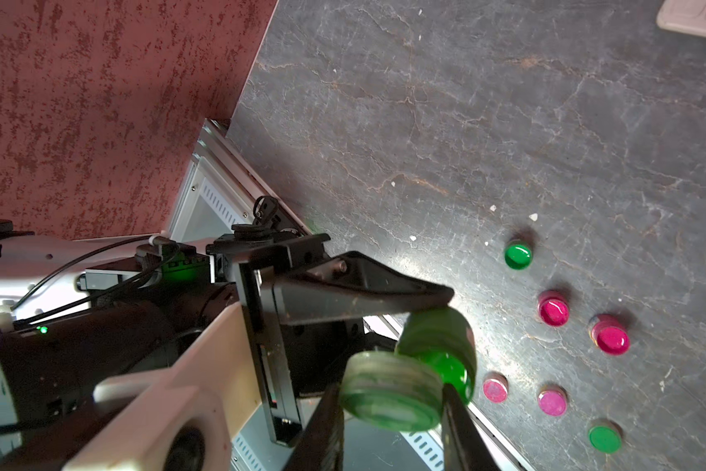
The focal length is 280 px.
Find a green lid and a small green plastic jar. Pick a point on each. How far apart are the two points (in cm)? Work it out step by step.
Green lid: pixel (391, 389), depth ≈ 8.0 cm
Small green plastic jar: pixel (435, 339), depth ≈ 10.8 cm
Gap across the image ≈ 1.8 cm
Depth gap = 10.8 - 8.0 = 2.8 cm
Total distance = sqrt(gap across the image^2 + depth gap^2) = sqrt(1.8^2 + 2.8^2) = 3.3 cm
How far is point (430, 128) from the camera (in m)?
0.38
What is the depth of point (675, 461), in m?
0.31
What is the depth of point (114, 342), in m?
0.14
